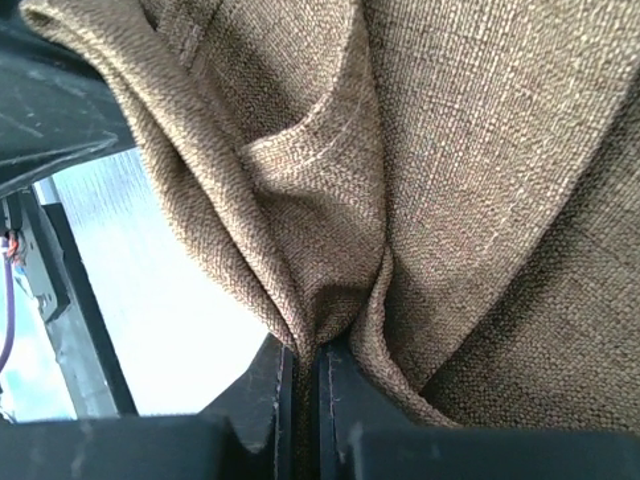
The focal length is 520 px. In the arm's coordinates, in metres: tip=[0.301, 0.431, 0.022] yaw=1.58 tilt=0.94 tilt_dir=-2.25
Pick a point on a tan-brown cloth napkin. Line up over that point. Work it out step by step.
Tan-brown cloth napkin: at (476, 163)
Going straight down, the gripper lands at: (329, 333)
Gap right in the picture ≈ 0.045 m
Gap up in the picture ≈ 0.054 m
Picture right, in the arm's axes = (cos(yaw), sin(yaw)) = (cos(1.58), sin(1.58)) = (-0.009, 1.000)
Picture up, in the arm's axes = (-sin(yaw), cos(yaw)) = (-1.000, -0.009)
Move = gap right · picture right + gap up · picture up = 0.045 · (-0.009, 1.000) + 0.054 · (-1.000, -0.009) = (-0.054, 0.045) m
Goal = tip + move = (0.301, 0.431) + (-0.054, 0.045) = (0.247, 0.476) m
Distance to move = √((-0.054)² + 0.045²) = 0.070 m
Lined up to begin with (within 0.02 m)? 0.070 ≥ 0.02, so no
